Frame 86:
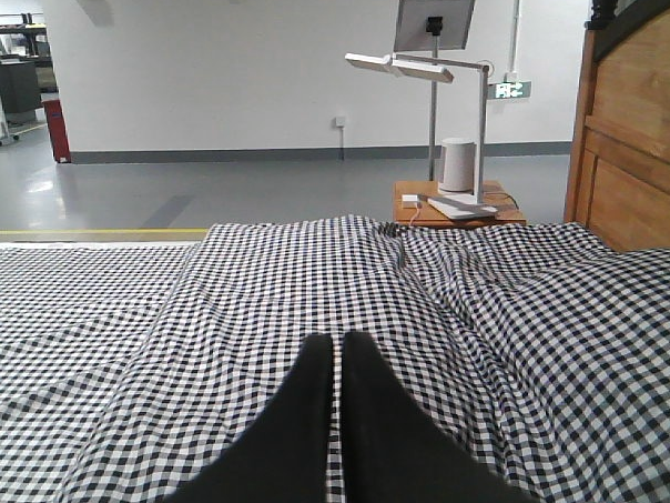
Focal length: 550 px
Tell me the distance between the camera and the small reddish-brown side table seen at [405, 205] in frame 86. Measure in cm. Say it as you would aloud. one hundred eighty-one centimetres
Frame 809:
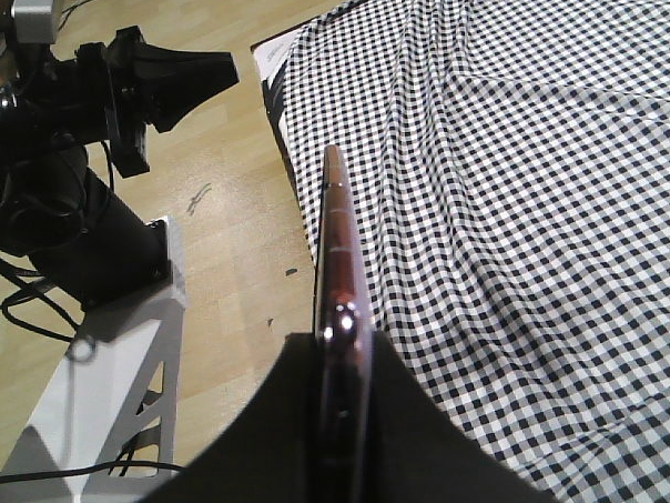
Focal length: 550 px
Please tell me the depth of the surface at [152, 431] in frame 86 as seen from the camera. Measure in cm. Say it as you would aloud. sixty-nine centimetres
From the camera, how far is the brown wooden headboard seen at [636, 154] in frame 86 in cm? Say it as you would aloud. one hundred eighteen centimetres
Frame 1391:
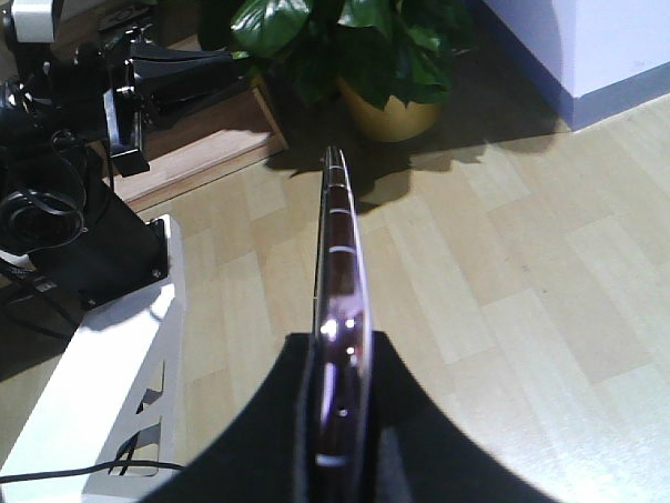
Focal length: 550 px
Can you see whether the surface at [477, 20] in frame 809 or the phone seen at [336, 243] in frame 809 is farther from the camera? the surface at [477, 20] in frame 809
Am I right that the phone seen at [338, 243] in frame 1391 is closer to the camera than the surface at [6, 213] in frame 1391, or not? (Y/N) Y
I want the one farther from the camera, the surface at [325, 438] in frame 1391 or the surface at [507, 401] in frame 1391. the surface at [507, 401] in frame 1391
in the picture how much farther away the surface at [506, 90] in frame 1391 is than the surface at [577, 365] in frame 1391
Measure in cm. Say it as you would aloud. fifty-two centimetres
